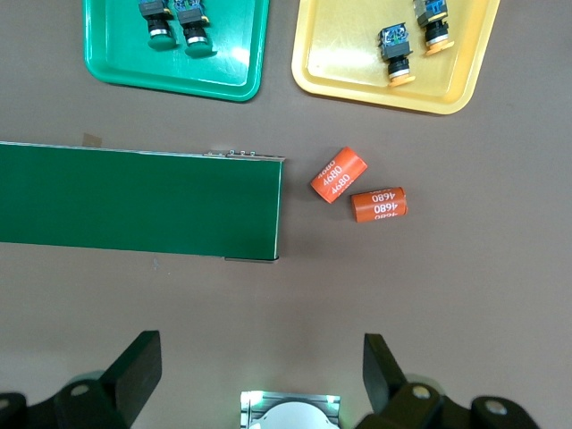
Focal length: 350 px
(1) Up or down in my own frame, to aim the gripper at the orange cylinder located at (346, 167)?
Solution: Up
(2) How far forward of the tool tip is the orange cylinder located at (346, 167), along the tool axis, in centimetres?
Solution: Around 36.5 cm
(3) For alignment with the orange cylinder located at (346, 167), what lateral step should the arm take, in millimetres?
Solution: Right: 101 mm
